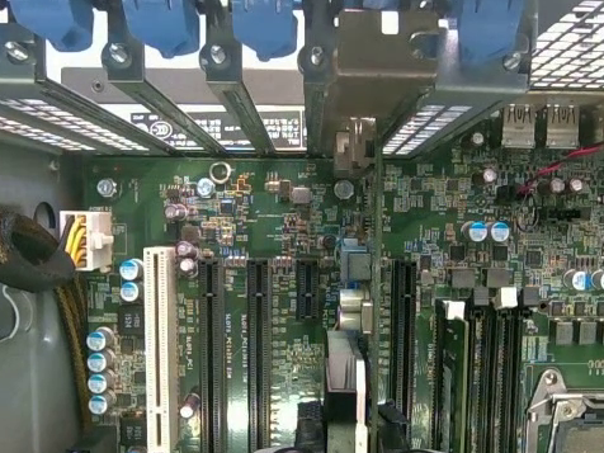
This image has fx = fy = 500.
> From the camera's point of view, which is nearer: the motherboard at pixel 260,204 or the gpu at pixel 348,371?
Options: the motherboard | the gpu
the gpu
> The spot at 118,277 is how far from the camera?
Options: 21.4 centimetres | 33.5 centimetres | 82.3 centimetres | 52.5 centimetres
21.4 centimetres
> Is it the spot at 454,349 or the spot at 319,72 that's closer to the camera?
Options: the spot at 319,72 | the spot at 454,349
the spot at 319,72
> Distance from the spot at 454,349 to the spot at 37,308?
Options: 16.8 centimetres | 85.8 centimetres | 49.8 centimetres | 29.0 centimetres
16.8 centimetres
> the depth at the spot at 207,117?
Options: 15.2 centimetres | 8.8 centimetres
15.2 centimetres
